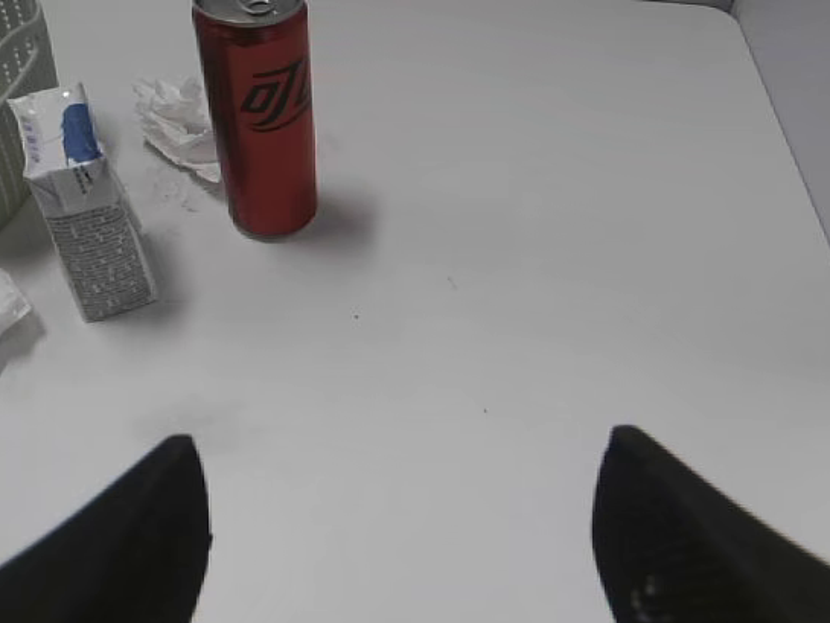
**Where does the cola sit, left or right, with respect to the gripper?**
I'd say left.

**camera view, up or down, to get the fingers pointed at the cola**
Nudge it up.

**How far forward is the cola, measured from the fingertips along where the gripper points? (Unit: m)**
0.32 metres from the fingertips.

